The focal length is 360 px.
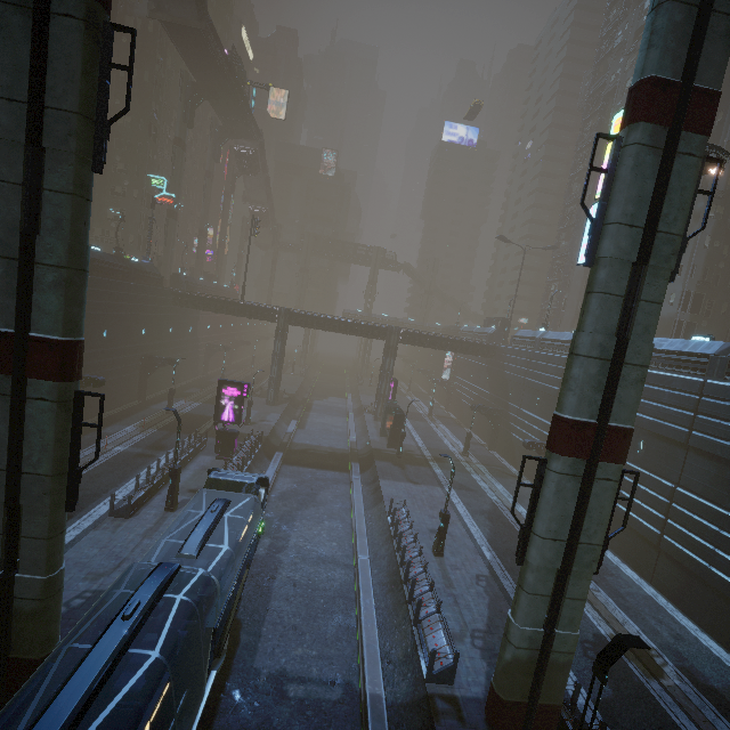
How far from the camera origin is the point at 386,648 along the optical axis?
585 inches

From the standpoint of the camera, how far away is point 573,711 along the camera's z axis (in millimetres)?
12320

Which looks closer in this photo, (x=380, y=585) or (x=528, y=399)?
(x=380, y=585)

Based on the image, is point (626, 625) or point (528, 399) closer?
point (626, 625)

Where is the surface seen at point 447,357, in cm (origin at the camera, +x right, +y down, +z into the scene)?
(1480, -133, 6531)

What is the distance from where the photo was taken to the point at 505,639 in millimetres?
11430

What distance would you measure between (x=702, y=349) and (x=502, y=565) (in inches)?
646

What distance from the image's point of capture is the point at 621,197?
379 inches

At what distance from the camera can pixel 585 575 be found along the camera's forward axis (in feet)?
36.0

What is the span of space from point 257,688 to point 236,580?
178 inches

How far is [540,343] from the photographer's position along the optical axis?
36562 mm

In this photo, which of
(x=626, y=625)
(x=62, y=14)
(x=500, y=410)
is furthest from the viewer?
(x=500, y=410)

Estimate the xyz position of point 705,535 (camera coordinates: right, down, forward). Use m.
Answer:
(16.89, 8.46, 18.11)

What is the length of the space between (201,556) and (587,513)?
1298 centimetres

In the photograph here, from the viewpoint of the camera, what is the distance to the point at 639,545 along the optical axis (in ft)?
71.7

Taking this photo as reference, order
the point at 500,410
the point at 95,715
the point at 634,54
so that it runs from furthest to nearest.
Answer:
the point at 634,54 → the point at 500,410 → the point at 95,715

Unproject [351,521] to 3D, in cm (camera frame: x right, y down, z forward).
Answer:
(-86, 1034, 2406)

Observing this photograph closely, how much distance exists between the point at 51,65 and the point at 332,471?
93.0ft

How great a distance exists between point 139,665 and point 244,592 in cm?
868

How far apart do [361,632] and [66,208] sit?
17854 mm

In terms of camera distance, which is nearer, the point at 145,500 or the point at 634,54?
the point at 145,500

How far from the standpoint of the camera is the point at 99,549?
16.3 meters

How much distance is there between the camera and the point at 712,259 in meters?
37.2
